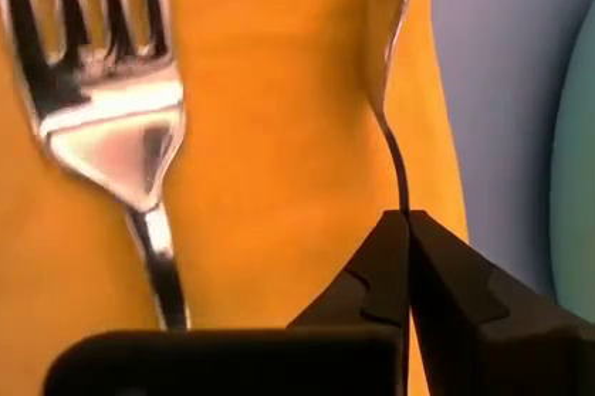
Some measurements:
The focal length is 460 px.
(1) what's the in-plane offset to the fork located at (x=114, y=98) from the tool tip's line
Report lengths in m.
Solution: left: 0.058 meters / up: 0.033 meters
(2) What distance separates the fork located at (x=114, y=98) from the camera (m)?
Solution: ~0.089 meters
